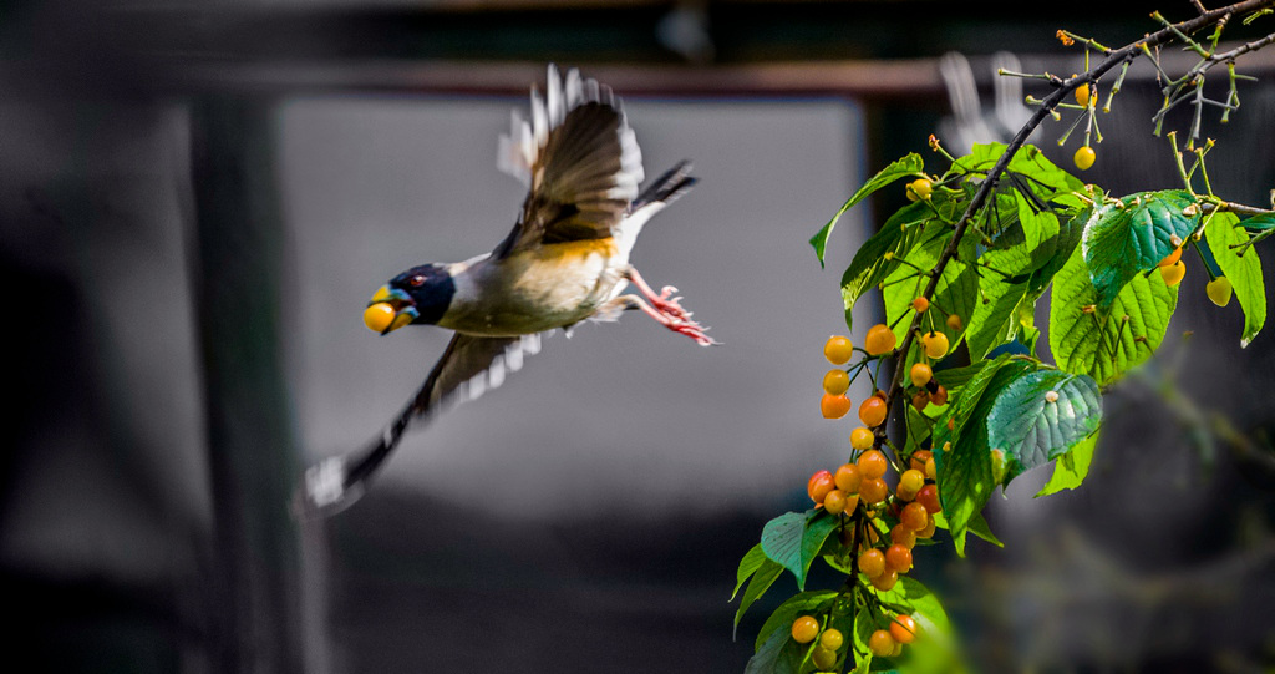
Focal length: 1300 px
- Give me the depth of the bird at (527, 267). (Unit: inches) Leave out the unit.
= 27.5
